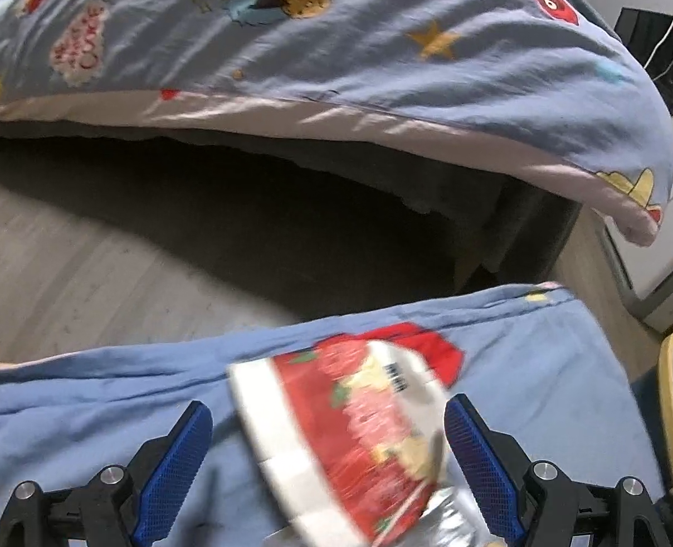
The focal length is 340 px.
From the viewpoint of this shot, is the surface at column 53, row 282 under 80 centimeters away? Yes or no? Yes.
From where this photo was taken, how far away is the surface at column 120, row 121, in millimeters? 406
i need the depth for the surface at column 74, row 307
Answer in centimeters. 39.6
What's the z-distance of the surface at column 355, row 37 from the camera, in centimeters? 30.1
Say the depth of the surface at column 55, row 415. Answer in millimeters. 109
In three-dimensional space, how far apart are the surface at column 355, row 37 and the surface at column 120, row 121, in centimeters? 35.6
